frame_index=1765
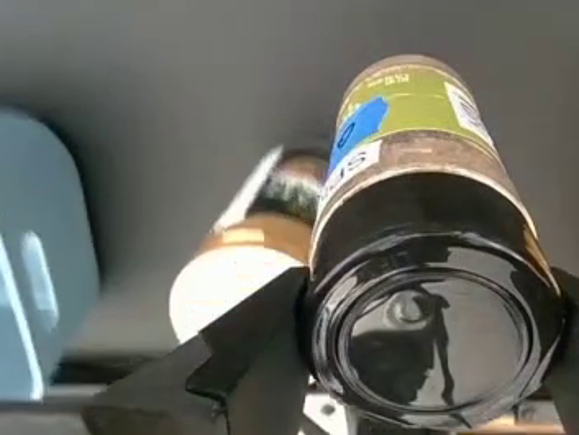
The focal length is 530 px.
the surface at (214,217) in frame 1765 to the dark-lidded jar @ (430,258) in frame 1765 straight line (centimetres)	23.2
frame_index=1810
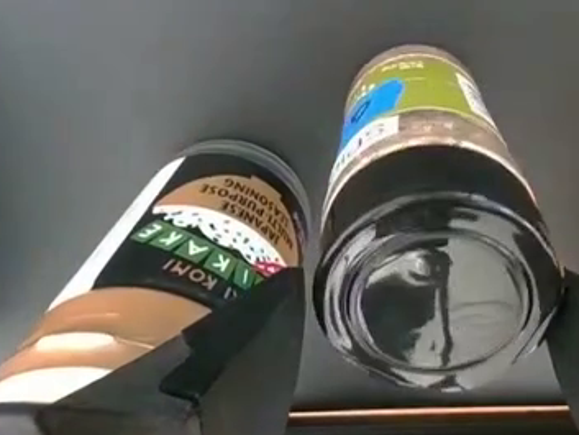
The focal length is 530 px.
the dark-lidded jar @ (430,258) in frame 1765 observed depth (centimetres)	7.8
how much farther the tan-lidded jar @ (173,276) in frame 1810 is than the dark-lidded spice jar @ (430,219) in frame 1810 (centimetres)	4.8
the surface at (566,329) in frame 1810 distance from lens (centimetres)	8.2
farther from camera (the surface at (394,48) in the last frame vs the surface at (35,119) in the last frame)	surface at (35,119) in the last frame
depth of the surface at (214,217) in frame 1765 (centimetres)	30.2
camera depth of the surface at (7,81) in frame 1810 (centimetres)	20.2
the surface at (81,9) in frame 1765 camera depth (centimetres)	26.5
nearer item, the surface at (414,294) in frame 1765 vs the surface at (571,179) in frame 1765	surface at (414,294) in frame 1765
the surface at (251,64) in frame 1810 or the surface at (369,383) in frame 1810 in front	surface at (251,64) in frame 1810
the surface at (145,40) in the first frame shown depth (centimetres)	26.6
